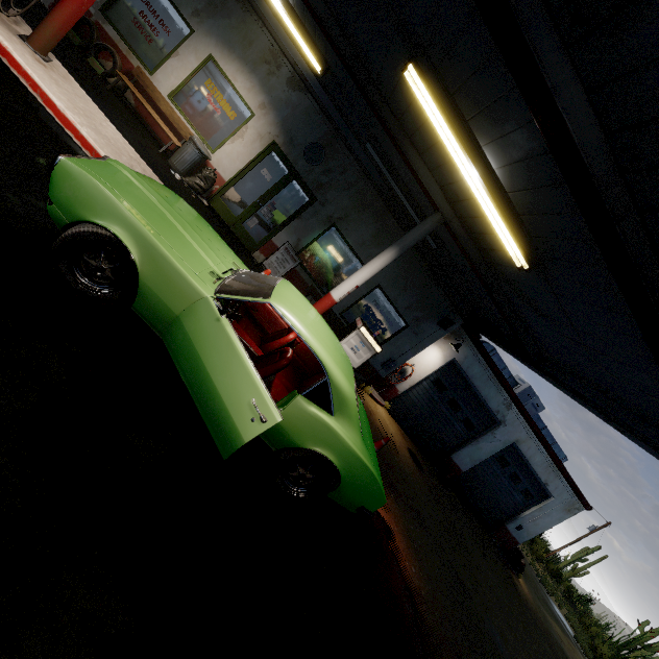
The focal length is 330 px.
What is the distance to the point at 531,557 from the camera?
3268 cm

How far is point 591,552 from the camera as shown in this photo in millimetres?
42195

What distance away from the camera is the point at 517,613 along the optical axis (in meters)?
10.9

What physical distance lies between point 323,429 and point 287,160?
26.8ft

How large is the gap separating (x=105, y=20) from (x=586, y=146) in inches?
449

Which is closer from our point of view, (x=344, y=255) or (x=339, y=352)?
(x=339, y=352)

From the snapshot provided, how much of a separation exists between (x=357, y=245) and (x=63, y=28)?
24.0 feet

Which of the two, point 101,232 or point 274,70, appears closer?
point 101,232

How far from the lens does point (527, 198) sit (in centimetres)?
383

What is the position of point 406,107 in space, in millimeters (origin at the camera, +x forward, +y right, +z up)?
(5063, 1160, 3367)

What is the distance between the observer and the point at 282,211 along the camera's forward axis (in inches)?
386

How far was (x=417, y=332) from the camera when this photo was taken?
1090 centimetres

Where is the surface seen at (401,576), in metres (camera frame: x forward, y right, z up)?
(5.31, 1.15, -3.92)

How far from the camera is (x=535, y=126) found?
299cm

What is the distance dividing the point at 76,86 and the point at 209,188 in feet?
11.2

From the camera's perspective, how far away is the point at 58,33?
5.39m

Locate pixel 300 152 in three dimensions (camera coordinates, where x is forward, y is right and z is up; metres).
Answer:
(9.25, -0.81, 4.90)

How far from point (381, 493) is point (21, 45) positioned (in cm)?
840

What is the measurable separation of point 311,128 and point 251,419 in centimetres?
879

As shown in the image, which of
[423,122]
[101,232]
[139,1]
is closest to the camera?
[101,232]

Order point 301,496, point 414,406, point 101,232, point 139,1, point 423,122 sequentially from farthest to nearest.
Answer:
1. point 414,406
2. point 139,1
3. point 423,122
4. point 301,496
5. point 101,232

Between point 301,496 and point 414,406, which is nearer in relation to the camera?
point 301,496

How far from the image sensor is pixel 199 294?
3.21 meters
